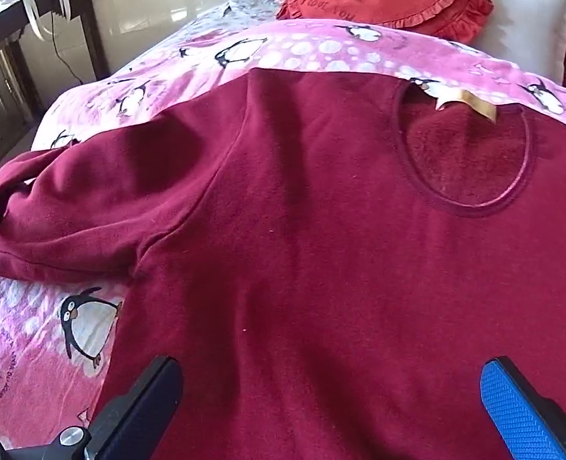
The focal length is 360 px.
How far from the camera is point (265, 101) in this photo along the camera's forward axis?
240 millimetres

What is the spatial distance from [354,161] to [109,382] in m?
0.200

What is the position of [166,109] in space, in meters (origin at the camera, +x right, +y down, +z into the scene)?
(-0.096, -0.098, 0.267)

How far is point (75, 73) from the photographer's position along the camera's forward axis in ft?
5.148

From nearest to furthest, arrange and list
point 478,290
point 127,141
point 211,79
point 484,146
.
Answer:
point 478,290
point 484,146
point 127,141
point 211,79

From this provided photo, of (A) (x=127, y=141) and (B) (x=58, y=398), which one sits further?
(A) (x=127, y=141)

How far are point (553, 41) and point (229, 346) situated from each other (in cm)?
78.6

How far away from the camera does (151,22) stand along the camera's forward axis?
4.213 ft

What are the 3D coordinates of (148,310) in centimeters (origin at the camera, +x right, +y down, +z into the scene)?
(-7.9, 4.6, 19.4)

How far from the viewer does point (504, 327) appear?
0.155 metres

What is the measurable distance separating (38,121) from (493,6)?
2439 millimetres

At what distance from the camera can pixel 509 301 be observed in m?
0.160

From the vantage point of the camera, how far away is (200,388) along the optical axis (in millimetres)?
169

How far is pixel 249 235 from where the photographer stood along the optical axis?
0.722 ft

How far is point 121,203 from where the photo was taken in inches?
9.77

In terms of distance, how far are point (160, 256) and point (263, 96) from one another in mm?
130

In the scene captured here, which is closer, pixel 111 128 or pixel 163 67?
pixel 111 128

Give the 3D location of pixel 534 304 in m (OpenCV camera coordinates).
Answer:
(0.134, 0.038, 0.154)

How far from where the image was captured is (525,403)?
0.068 meters

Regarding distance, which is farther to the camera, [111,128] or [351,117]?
[111,128]

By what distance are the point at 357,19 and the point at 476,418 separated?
0.623m

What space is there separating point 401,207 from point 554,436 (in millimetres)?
164

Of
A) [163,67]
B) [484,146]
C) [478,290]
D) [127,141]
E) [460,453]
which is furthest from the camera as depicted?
[163,67]
